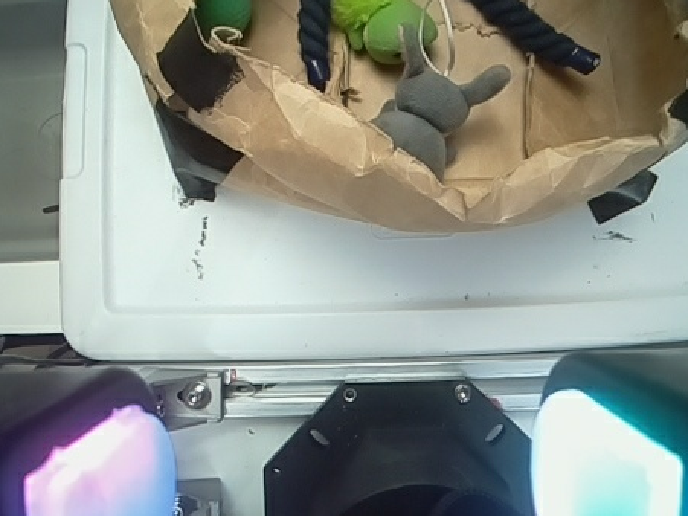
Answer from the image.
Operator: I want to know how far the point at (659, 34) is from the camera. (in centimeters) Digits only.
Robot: 26.4
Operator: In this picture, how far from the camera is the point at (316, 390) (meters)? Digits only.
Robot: 0.288
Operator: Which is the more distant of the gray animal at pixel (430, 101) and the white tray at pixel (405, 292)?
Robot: white tray
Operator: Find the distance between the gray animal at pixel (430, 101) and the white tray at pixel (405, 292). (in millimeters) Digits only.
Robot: 106
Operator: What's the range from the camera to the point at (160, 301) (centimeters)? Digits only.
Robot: 28.7
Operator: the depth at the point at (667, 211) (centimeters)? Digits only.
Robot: 28.9
